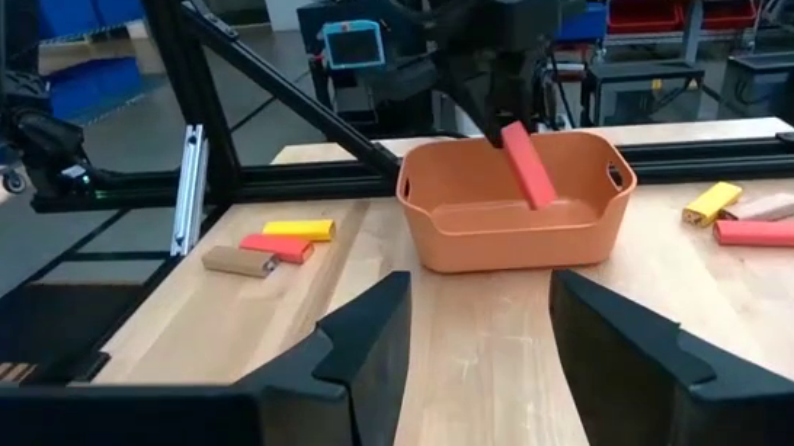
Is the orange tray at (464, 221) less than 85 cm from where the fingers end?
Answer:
yes
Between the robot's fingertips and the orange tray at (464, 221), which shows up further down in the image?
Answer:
the robot's fingertips
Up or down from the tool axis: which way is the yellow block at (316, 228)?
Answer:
down
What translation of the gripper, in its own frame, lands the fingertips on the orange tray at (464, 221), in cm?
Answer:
1.4 cm right, 13.1 cm down and 36.4 cm forward
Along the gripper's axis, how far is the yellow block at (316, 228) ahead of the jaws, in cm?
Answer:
36.0 cm
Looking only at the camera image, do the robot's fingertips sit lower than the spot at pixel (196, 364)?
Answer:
no
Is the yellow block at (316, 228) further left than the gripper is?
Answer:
yes
